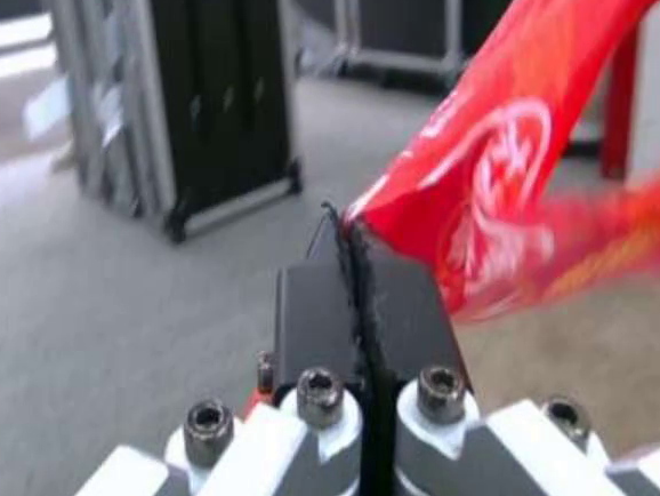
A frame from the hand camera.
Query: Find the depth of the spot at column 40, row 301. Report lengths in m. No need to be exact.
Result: Roughly 1.4 metres.
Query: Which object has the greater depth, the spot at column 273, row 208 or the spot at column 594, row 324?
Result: The spot at column 273, row 208.
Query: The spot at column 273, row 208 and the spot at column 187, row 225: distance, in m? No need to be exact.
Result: Roughly 0.3 metres.
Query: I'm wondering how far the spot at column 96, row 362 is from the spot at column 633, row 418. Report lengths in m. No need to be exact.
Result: Roughly 1.1 metres.
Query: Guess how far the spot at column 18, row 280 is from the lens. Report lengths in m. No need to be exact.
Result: Roughly 1.5 metres.
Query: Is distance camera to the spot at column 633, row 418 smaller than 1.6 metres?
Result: Yes.
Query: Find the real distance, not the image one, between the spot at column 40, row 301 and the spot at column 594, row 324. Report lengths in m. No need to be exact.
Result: Roughly 1.4 metres.
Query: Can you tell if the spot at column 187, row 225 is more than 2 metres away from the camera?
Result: No.
